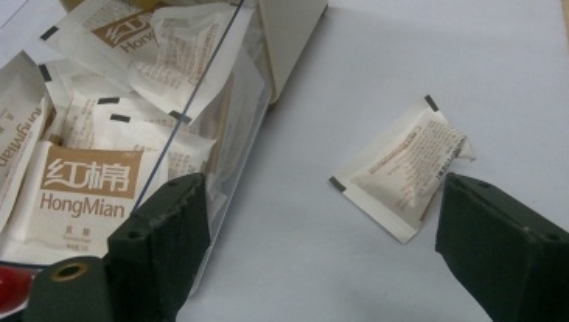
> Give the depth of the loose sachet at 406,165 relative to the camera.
16.0 cm, roughly.
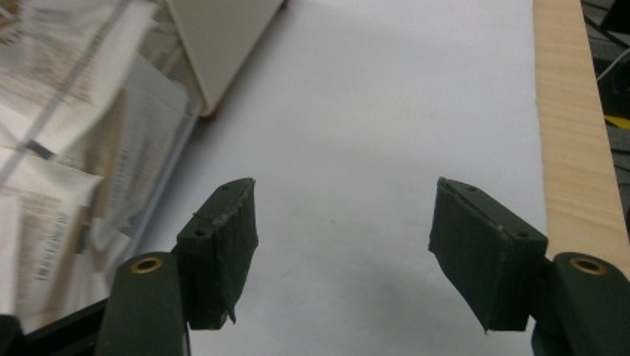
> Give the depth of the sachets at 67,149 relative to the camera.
9.5 cm, roughly.
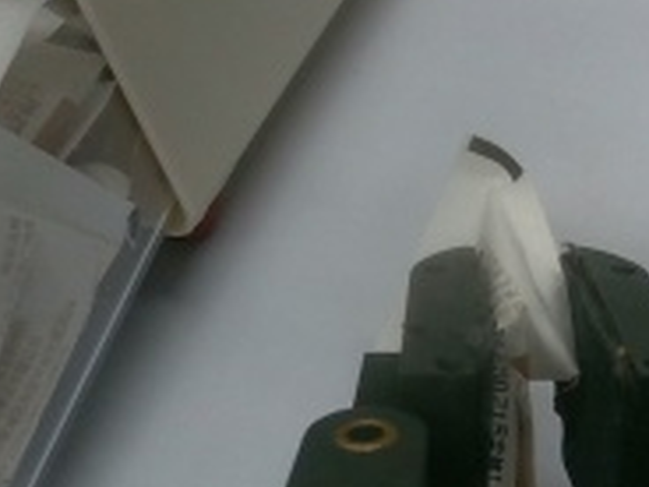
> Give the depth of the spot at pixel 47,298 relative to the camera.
12.5 cm, roughly.
